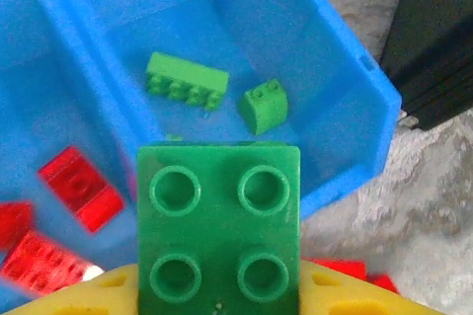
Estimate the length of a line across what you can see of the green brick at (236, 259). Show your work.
True size ≈ 3.0 cm
Endpoints: (138, 259), (298, 259)
Size in the image = 298 - 138 = 160 px
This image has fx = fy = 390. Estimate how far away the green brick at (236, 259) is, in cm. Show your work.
Distance from the camera = focal length * true size / size in the image = 390 * 3.0 / 160 = 7.3 cm
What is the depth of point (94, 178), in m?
0.277
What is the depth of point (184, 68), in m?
0.306
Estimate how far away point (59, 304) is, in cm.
7.0
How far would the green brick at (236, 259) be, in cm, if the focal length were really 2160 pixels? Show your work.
Distance from the camera = focal length * true size / size in the image = 2160 * 3.0 / 160 = 40.5 cm
